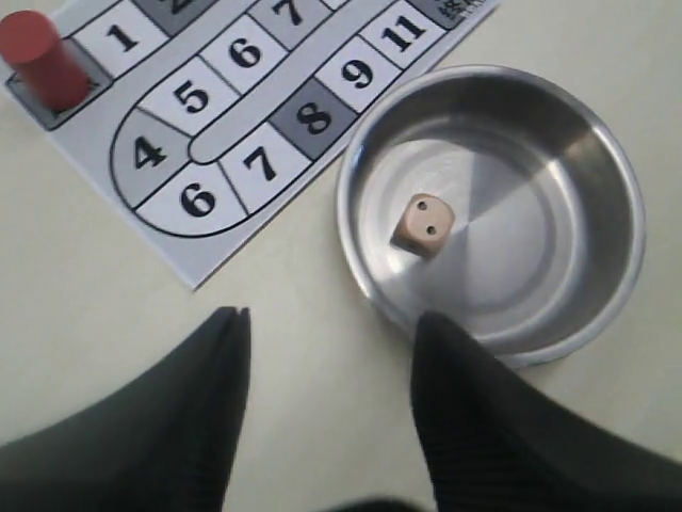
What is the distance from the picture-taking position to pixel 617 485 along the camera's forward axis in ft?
0.179

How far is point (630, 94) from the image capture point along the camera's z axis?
0.373m

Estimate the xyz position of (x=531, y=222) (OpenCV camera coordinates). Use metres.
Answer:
(0.126, -0.006, 0.345)

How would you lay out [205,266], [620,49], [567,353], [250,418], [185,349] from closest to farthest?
[185,349] < [567,353] < [250,418] < [205,266] < [620,49]

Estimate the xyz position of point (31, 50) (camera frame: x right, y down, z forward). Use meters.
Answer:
(-0.172, -0.101, 0.296)

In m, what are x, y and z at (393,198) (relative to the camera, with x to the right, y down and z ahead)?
(0.036, -0.022, 0.343)

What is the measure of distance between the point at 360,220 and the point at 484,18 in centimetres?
18.1

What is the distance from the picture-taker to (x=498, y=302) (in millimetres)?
329

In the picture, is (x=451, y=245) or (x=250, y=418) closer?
(x=250, y=418)

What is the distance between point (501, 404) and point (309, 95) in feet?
1.016

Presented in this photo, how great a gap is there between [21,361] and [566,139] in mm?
355

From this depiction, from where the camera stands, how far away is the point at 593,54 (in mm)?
380

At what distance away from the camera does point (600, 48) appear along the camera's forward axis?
38.2 cm

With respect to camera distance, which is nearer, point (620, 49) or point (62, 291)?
point (62, 291)

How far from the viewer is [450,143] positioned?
1.169ft

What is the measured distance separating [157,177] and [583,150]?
0.271 m

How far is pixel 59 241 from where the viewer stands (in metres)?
0.322

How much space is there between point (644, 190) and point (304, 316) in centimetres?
24.0

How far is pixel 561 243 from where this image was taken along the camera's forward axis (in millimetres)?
342

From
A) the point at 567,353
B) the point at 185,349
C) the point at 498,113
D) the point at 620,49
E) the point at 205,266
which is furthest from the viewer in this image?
the point at 620,49

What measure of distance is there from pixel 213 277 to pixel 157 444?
0.858 feet

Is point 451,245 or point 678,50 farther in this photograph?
point 678,50

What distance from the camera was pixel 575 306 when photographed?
1.032ft
